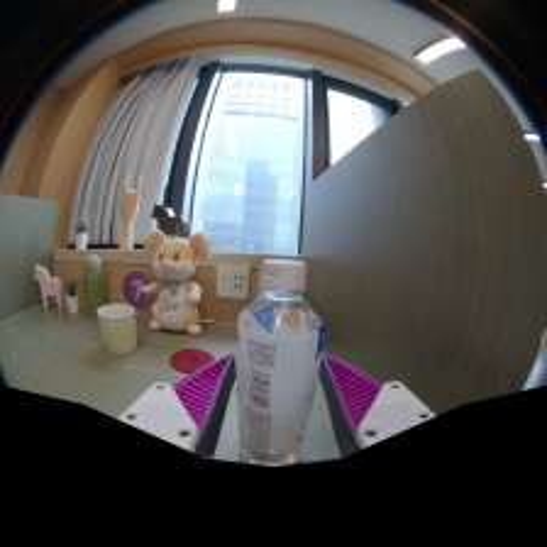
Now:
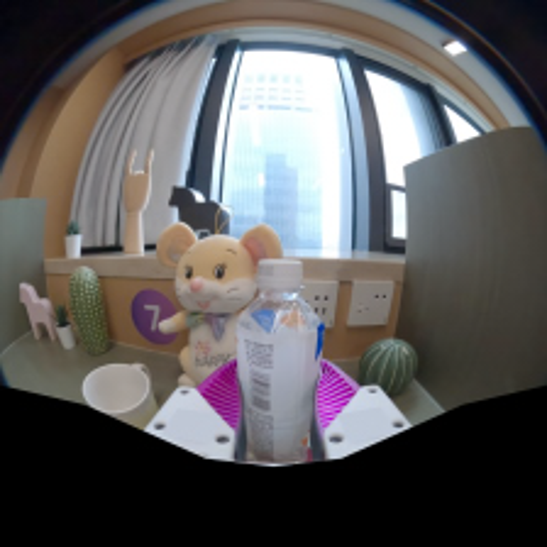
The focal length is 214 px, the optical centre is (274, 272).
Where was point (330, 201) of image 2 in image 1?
[281, 212]
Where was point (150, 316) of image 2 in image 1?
[135, 288]
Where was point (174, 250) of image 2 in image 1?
[153, 245]
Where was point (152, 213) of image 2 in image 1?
[140, 221]
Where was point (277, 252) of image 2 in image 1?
[206, 247]
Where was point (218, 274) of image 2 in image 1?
[175, 258]
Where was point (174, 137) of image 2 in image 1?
[157, 159]
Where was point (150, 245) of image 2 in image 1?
[137, 244]
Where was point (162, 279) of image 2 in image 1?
[145, 264]
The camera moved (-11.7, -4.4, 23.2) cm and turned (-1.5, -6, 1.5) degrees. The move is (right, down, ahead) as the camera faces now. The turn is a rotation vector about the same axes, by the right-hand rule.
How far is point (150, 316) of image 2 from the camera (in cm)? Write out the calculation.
Same point in image 1: (135, 288)
Lens distortion: too large to triangulate
Depth by eye ≈ 37.1 cm
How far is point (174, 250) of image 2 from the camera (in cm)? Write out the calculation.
Same point in image 1: (153, 245)
Lens distortion: too large to triangulate
Depth by eye ≈ 30.0 cm
